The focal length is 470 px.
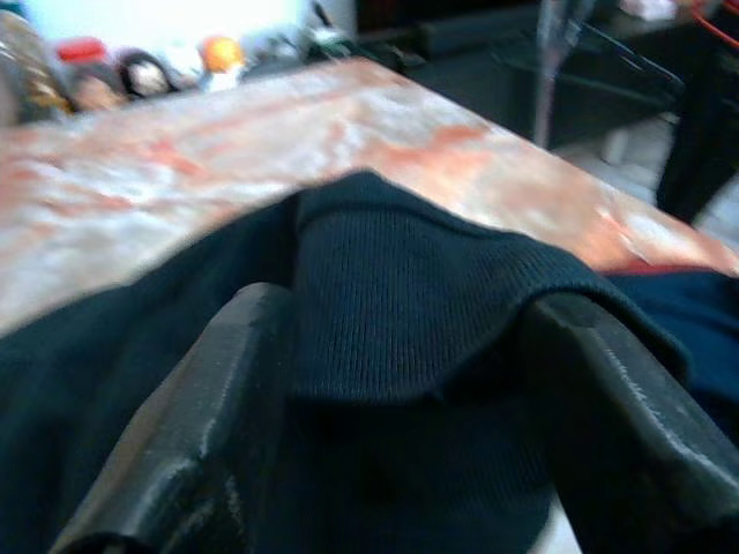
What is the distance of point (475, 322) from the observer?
9.5 centimetres

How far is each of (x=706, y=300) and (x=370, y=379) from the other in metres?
0.220

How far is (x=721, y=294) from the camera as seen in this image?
0.773 feet

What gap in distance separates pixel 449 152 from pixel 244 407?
1.514 ft

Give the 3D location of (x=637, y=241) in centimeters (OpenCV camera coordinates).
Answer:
(19.9, -2.6, 35.1)

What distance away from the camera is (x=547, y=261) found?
0.094 metres

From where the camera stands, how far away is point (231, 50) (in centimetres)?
115.9

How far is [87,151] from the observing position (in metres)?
0.562

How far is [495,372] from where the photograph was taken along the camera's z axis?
94 mm

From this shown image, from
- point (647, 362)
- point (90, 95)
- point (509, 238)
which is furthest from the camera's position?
point (90, 95)

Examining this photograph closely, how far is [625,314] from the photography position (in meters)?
0.081

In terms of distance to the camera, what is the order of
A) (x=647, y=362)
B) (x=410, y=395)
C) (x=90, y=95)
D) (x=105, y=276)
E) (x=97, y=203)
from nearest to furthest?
(x=647, y=362) < (x=410, y=395) < (x=105, y=276) < (x=97, y=203) < (x=90, y=95)

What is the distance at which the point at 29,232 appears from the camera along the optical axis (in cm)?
42.7

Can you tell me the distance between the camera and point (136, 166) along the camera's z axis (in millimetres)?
519

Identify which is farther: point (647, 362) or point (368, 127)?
point (368, 127)

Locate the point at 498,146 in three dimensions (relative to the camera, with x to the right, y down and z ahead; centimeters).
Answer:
(13.2, -13.7, 49.2)

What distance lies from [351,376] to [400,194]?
2.36 inches

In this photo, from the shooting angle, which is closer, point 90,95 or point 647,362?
point 647,362

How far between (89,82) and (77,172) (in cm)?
65.0

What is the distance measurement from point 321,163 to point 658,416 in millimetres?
463

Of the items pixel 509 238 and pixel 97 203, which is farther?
pixel 97 203

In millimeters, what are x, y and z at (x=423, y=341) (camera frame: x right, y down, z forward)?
(11, 13, 98)

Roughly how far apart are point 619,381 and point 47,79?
127.7cm
